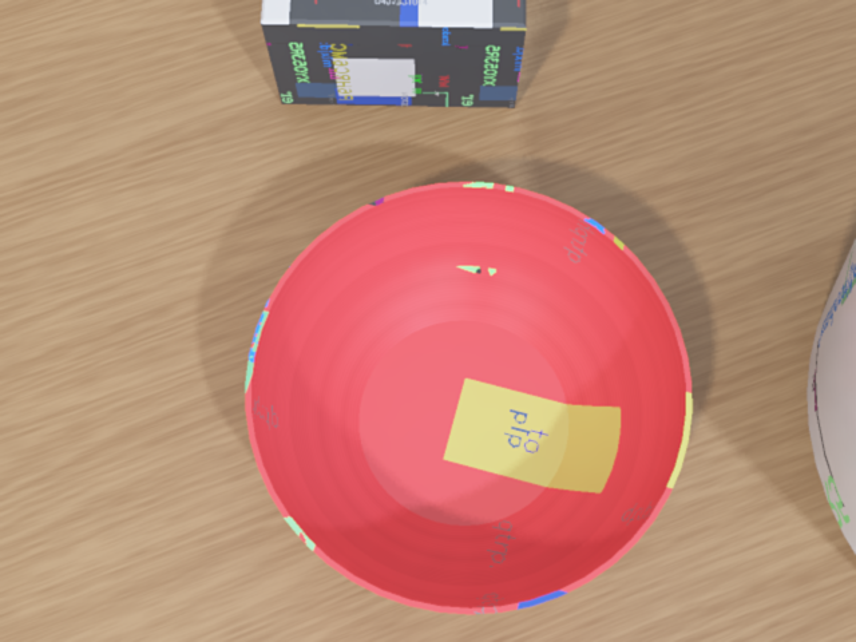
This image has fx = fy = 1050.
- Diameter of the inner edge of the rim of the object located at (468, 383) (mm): 96
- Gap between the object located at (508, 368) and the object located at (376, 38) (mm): 41
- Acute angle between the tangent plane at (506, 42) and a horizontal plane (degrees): 90
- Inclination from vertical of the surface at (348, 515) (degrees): 42
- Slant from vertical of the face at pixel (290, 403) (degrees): 35
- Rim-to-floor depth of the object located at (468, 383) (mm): 34
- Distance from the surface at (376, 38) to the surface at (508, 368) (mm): 90
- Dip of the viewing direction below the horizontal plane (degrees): 71
